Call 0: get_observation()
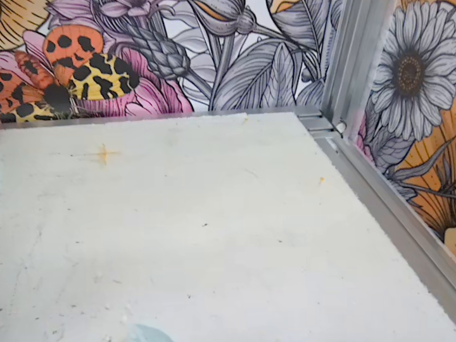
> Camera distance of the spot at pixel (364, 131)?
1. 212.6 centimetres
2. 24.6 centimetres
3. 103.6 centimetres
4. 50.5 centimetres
4
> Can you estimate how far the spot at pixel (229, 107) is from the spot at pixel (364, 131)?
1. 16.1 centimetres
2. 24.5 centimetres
1
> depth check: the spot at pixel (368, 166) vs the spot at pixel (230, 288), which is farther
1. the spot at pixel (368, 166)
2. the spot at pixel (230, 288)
1
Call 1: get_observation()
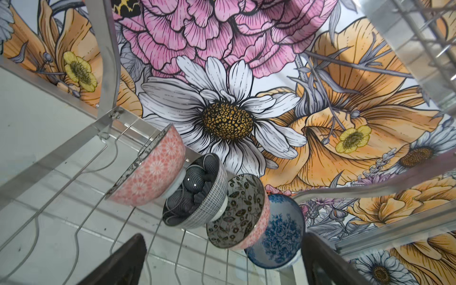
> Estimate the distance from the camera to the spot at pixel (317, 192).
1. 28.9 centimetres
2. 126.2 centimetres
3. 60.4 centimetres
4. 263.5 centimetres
1
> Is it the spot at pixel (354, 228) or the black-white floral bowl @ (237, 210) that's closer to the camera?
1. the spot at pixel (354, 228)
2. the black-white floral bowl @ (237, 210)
2
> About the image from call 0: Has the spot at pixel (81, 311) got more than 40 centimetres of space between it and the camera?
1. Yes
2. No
2
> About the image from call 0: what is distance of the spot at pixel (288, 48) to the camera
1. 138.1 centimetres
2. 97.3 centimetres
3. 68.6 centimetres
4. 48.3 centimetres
4
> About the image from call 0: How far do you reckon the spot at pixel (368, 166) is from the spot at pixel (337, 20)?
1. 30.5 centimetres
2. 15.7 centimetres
2
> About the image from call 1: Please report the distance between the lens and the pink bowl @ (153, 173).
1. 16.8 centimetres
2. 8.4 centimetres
1
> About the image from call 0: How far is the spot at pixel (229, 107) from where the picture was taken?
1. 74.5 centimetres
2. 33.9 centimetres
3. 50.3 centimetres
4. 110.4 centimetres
3
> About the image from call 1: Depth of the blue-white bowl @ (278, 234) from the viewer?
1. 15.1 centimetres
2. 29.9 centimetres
2
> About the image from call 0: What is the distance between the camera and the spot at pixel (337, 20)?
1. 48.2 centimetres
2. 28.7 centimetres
1
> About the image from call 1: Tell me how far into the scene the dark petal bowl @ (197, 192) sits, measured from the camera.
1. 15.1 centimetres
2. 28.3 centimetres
2
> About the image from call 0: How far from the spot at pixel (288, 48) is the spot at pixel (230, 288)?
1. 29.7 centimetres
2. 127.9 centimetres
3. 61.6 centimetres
1
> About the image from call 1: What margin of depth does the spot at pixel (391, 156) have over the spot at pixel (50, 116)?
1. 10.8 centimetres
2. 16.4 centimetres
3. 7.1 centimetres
3
